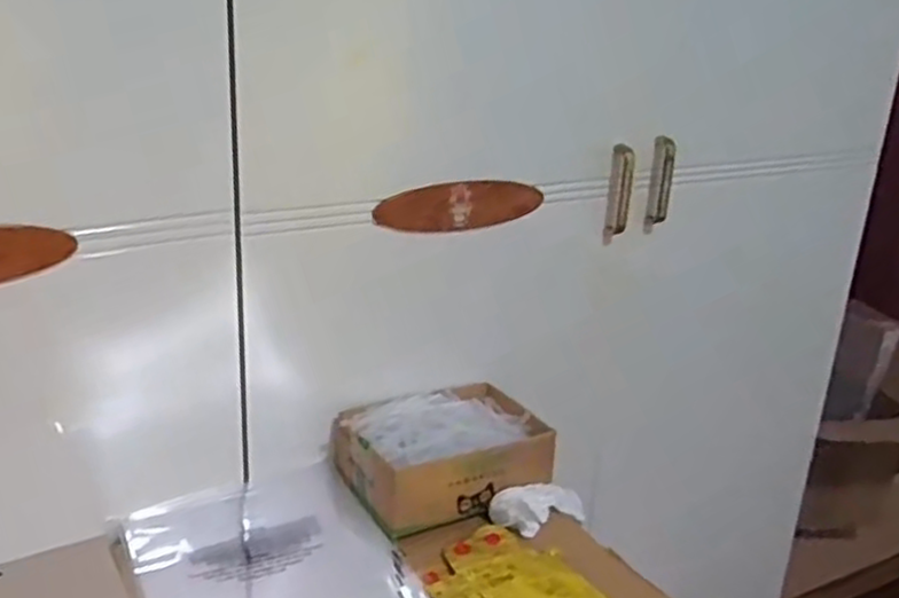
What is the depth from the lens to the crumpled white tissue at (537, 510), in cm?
75.0
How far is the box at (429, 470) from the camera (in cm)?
78.2
